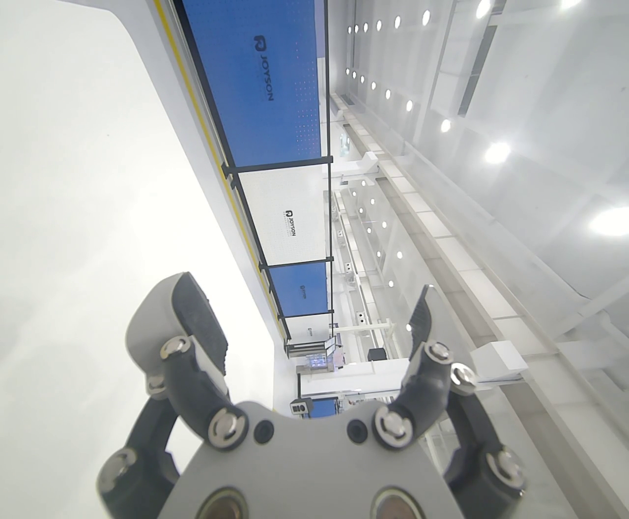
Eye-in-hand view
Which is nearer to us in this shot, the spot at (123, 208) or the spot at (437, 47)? That's the spot at (123, 208).
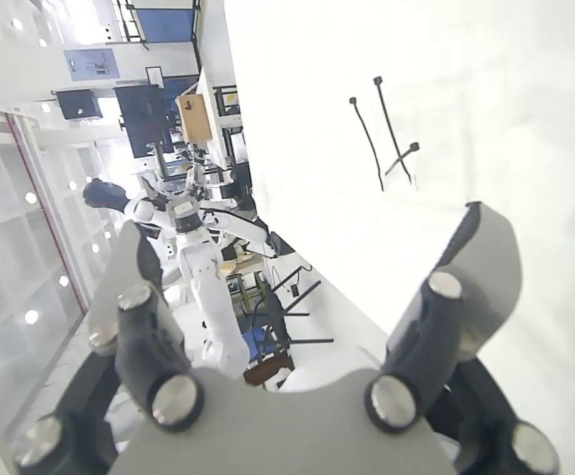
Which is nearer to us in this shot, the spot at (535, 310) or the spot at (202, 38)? That's the spot at (535, 310).
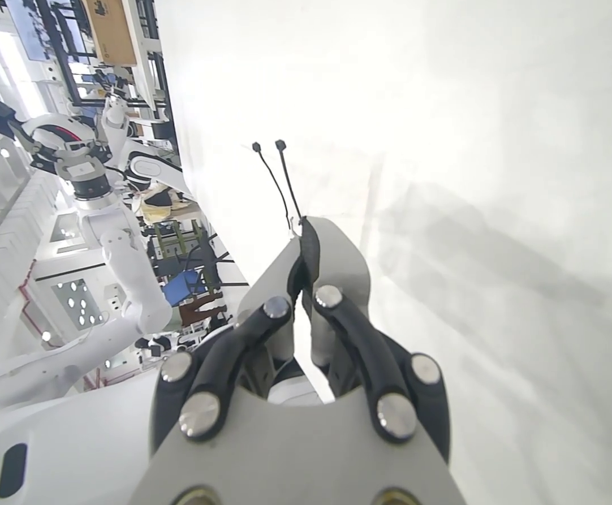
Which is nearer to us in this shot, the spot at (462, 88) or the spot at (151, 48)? That's the spot at (462, 88).
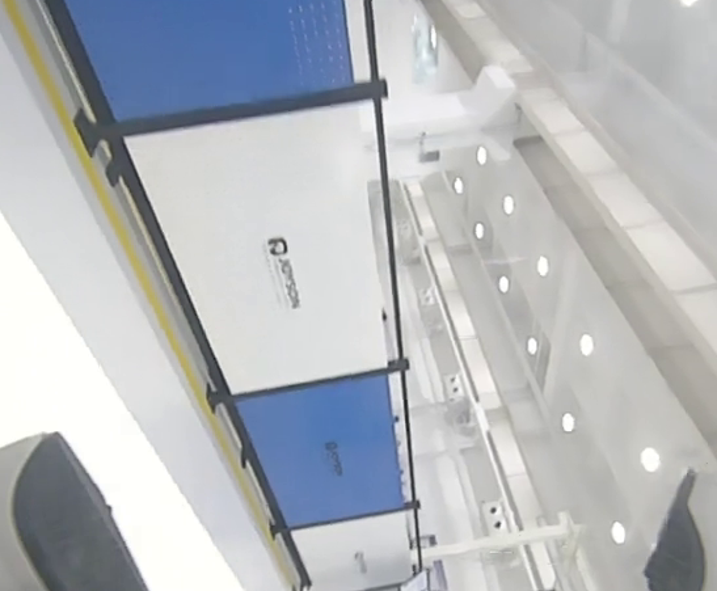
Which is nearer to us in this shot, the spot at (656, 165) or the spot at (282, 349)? That's the spot at (282, 349).
